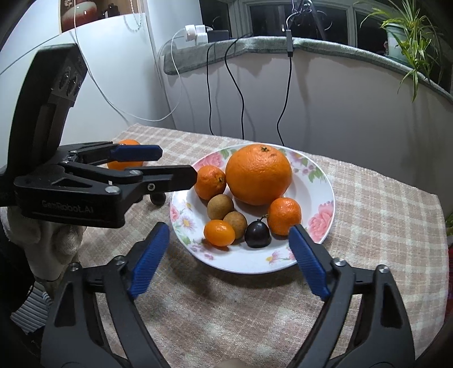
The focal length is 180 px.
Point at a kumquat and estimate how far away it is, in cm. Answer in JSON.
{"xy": [219, 232], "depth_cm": 14.6}
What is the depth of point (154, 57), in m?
0.48
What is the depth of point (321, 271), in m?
0.07
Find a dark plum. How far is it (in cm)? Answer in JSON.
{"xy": [257, 234], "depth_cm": 15.6}
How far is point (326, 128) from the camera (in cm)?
38.7
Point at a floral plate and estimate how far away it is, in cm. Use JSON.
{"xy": [325, 203], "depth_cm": 16.1}
